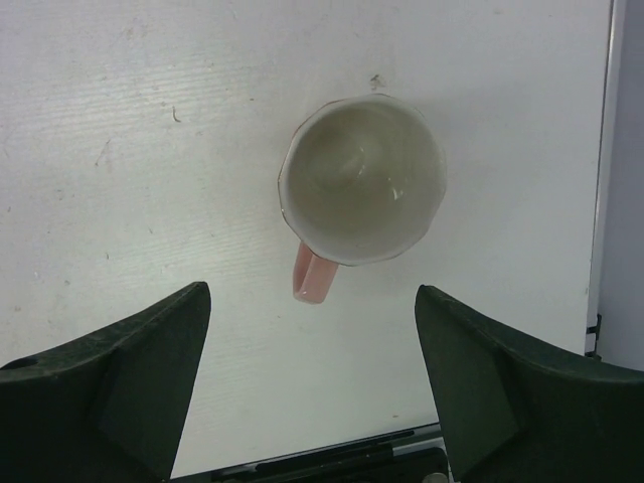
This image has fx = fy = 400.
The separation between the fingertips and the mug at <363, 178> measures 168 mm.
